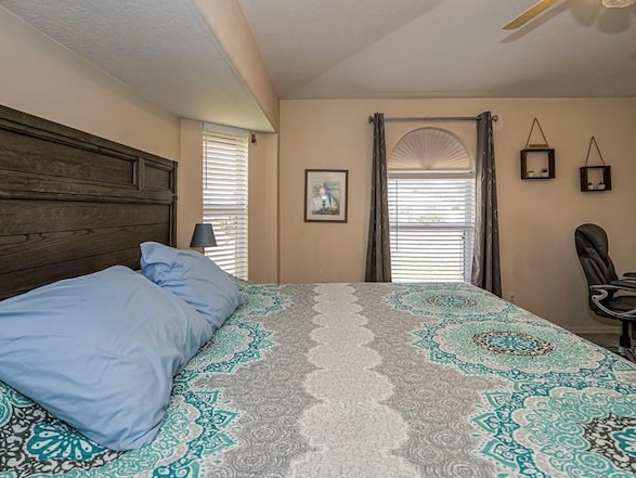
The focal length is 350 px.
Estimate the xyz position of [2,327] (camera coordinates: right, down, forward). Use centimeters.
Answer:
(-72, 20, 81)

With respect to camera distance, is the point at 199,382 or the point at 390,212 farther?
the point at 390,212

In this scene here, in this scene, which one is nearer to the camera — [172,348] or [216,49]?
[172,348]

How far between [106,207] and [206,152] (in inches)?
61.4

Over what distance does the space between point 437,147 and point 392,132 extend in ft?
1.75

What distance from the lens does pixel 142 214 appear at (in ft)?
7.01

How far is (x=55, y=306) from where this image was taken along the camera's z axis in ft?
2.98

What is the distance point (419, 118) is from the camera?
12.2ft

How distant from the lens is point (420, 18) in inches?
99.2

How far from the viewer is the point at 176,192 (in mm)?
2607

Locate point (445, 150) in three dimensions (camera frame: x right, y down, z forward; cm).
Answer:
(141, -98, 384)

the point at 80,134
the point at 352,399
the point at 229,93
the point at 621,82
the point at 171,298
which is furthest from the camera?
the point at 621,82

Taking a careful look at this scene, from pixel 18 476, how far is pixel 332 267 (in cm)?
329

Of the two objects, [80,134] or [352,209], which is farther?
[352,209]

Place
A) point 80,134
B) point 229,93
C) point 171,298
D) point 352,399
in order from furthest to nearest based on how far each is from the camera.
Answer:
point 229,93 → point 80,134 → point 171,298 → point 352,399

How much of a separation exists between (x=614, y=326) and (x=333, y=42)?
4060 millimetres

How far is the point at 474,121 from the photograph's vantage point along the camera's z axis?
12.2ft

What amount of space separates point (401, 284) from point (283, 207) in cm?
173

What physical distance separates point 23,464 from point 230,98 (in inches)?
88.6

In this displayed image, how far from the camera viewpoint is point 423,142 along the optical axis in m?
3.85

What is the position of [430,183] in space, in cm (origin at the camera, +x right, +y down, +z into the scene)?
(125, -62, 389)

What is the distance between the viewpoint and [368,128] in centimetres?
378

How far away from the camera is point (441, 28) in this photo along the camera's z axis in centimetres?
265
